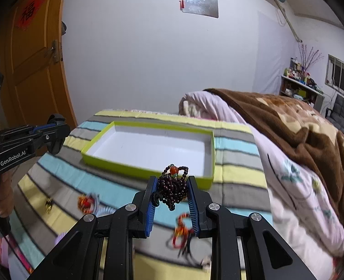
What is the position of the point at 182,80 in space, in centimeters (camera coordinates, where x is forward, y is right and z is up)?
(132.0, 10.7, 59.8)

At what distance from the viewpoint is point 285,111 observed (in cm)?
62.6

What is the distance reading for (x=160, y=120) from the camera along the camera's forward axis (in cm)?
44.4

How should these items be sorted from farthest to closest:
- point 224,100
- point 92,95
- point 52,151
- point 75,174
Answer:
point 92,95 → point 224,100 → point 75,174 → point 52,151

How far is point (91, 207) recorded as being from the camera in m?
0.187

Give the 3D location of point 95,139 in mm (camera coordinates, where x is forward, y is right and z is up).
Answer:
(314, -192, 2)

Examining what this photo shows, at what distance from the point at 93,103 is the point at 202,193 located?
1437 millimetres

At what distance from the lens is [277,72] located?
4.919 feet

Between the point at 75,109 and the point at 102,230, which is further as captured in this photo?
the point at 75,109

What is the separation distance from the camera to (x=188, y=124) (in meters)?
0.424

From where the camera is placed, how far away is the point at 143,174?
243mm

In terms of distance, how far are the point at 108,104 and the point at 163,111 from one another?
1.909 feet

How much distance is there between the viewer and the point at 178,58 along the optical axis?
1184 millimetres

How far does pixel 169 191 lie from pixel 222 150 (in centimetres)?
24.4

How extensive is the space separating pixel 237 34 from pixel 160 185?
1761 mm

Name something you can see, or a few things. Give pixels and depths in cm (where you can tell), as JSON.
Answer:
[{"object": "white floor", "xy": [150, 149], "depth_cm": 32.3}, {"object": "dark red bead bracelet", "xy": [172, 189]}]

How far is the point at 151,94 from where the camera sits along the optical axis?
1326 mm

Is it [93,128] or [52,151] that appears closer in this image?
[52,151]
